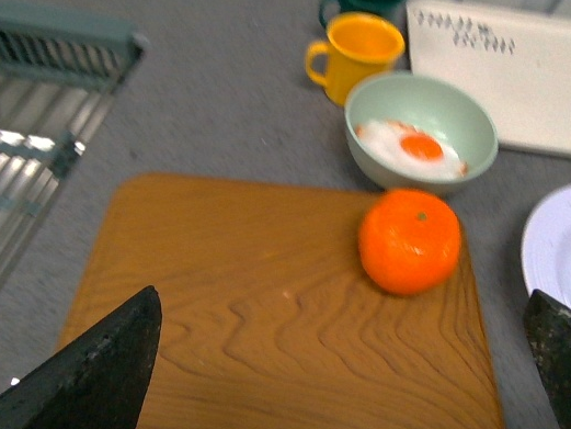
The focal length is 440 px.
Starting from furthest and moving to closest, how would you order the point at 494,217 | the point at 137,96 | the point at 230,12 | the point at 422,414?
the point at 230,12
the point at 137,96
the point at 494,217
the point at 422,414

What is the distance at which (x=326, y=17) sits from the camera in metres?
0.553

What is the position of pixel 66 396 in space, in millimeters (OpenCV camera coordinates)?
(-33, 28, 67)

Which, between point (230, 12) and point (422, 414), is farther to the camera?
point (230, 12)

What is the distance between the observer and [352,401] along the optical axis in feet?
0.920

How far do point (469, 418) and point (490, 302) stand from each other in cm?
10.1

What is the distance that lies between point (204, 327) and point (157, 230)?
0.091m

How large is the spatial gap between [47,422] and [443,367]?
0.287 metres

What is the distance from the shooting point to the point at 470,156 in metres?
0.395

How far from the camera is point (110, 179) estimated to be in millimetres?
392

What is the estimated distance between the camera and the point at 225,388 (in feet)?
0.916

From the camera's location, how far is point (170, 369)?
11.17 inches

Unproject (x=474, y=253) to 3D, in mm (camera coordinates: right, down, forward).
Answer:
(163, 34, 372)

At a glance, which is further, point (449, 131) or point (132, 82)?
point (132, 82)

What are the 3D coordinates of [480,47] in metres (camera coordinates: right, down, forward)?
(0.251, -0.214, 0.555)

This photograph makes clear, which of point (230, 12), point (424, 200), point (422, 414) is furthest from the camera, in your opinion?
point (230, 12)

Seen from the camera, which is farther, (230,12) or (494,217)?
(230,12)

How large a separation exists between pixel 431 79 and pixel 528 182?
0.144 m

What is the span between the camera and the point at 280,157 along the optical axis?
1.369 feet

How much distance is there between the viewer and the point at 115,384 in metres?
0.079

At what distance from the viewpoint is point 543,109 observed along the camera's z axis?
49.3 centimetres

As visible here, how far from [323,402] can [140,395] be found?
21.4 cm
